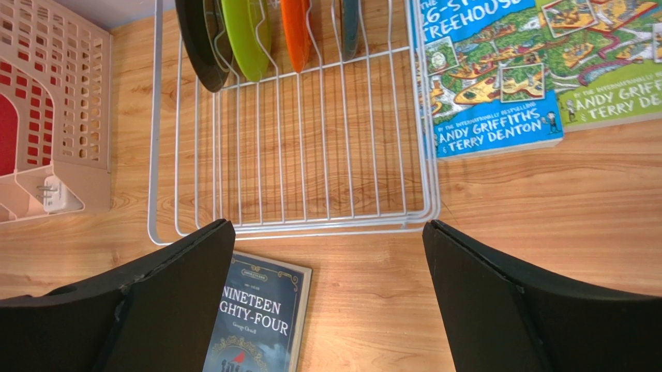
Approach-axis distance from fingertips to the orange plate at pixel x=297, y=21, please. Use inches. 10.4 in
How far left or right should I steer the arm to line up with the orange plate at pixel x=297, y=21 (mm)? 30 mm to the left
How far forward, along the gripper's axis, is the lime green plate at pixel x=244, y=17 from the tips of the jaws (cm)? 28.2 cm
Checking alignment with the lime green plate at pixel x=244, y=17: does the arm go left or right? Left
